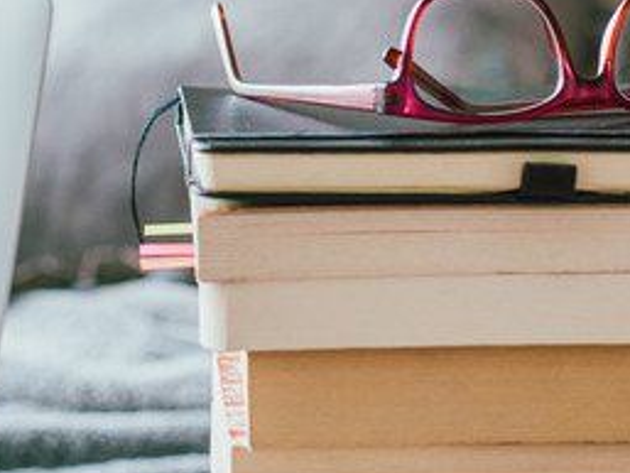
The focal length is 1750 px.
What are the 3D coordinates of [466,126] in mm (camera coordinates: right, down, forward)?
(57, -41, 650)

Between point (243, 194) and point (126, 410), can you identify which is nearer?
point (243, 194)

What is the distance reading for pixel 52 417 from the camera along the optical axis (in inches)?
49.4

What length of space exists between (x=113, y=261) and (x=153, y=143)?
0.40ft

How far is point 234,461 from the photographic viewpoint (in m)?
0.64

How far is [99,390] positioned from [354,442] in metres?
0.70

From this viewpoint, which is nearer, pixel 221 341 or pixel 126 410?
pixel 221 341

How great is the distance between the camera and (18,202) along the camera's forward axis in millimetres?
777

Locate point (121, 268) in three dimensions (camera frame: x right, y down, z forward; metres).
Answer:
(-0.18, 0.03, 1.69)

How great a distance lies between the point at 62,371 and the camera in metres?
1.36

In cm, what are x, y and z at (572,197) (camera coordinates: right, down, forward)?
(9, -1, 62)

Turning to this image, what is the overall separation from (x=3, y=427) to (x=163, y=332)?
285 millimetres

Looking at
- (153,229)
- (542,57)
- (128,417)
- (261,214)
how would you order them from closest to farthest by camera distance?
(261,214)
(153,229)
(128,417)
(542,57)

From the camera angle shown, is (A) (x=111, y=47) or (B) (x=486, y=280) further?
(A) (x=111, y=47)

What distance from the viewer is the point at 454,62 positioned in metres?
1.56

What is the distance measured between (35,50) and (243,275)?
0.21 meters

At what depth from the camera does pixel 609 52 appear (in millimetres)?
696

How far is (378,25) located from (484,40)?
136 mm

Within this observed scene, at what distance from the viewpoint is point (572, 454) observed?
2.13ft

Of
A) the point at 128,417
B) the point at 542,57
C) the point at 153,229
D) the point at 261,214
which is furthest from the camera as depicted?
the point at 542,57

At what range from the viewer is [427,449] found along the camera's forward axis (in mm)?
640

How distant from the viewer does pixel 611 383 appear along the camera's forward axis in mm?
643

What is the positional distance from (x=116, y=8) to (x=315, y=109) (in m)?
1.09
